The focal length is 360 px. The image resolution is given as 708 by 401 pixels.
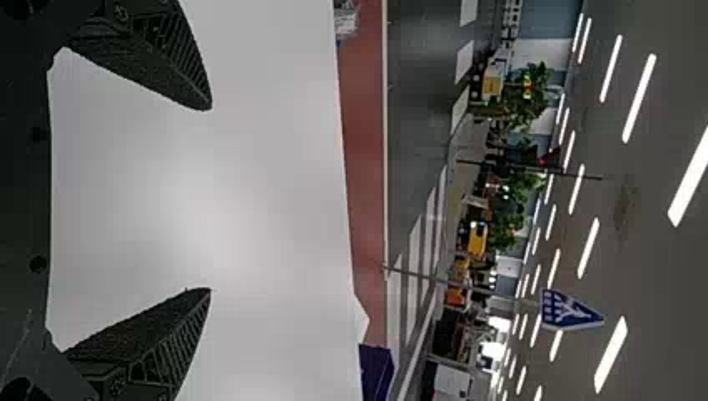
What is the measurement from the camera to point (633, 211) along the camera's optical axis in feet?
15.665

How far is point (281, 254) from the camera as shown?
1.459 ft

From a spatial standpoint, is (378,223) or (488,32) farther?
(488,32)

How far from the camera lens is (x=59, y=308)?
0.220 m

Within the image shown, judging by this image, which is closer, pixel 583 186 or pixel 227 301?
pixel 227 301

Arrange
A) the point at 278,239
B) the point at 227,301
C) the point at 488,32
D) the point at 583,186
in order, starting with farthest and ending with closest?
the point at 488,32 > the point at 583,186 > the point at 278,239 > the point at 227,301

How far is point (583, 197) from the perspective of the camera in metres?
7.545

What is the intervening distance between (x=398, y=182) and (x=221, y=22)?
3.727m

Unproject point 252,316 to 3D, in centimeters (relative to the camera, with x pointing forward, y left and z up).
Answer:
(41.2, 11.6, -13.4)

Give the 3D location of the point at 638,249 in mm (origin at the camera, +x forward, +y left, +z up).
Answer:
(4425, -3518, -629)

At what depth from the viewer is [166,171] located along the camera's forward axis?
275mm

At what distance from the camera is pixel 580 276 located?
6762 mm

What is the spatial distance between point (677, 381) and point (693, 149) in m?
2.201

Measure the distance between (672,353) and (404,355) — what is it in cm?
360.9

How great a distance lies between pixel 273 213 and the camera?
41.6 centimetres

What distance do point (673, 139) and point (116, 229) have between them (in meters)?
5.308

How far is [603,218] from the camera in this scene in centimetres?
600.9

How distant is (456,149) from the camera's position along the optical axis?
279.59 inches

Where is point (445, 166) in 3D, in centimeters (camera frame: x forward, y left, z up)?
(650.9, -163.2, 58.8)

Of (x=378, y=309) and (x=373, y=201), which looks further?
(x=378, y=309)

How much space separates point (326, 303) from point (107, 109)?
1.473ft

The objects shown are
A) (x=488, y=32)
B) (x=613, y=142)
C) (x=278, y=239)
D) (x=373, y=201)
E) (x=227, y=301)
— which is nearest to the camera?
(x=227, y=301)

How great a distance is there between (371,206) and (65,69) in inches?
128.16
